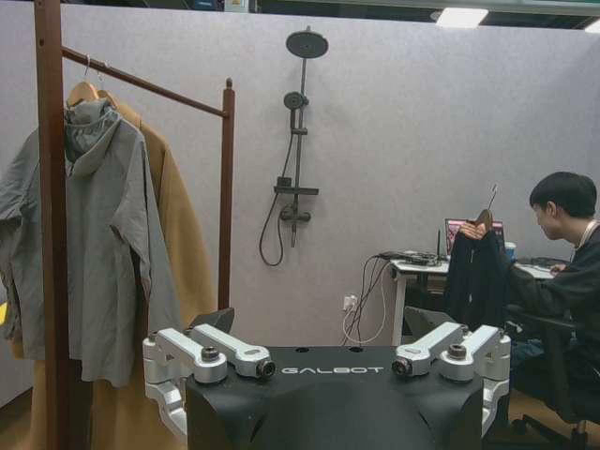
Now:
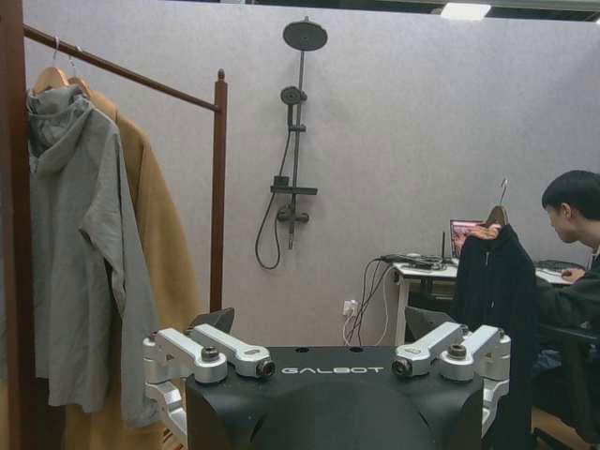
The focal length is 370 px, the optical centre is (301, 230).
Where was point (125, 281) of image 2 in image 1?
[151, 270]
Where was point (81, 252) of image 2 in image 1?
[110, 245]
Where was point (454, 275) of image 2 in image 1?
[446, 271]
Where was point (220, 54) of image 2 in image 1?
[226, 61]
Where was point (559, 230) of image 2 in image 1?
[544, 227]
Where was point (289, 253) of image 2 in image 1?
[291, 251]
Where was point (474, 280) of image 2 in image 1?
[463, 274]
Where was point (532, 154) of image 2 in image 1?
[524, 155]
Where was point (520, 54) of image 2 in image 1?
[512, 61]
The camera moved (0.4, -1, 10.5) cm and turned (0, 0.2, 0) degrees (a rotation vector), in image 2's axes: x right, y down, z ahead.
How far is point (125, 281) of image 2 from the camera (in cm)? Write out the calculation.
Match in image 1: (151, 270)
Lens distortion: small
Corrected for the turn = (151, 270) rotated by (0, -0.2, 0) degrees = (149, 270)
Shift in x = 149 - 125 = 24 px
Pixels from centre = 149 - 301 = -152 px
Depth = (focal length · move right - pixels from centre · move ahead) / shift = (370 · 0.4 - (-152) · 10.5) / 24 = (148 - (-1596)) / 24 = 1744 / 24 = 72.7 cm
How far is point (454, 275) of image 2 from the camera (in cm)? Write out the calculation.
Match in image 1: (446, 271)
Lens distortion: small
Corrected for the turn = (446, 271) rotated by (0, -0.2, 0) degrees = (445, 271)
Shift in x = 445 - 454 = -9 px, too small to triangulate
Depth ≈ 177.0 cm
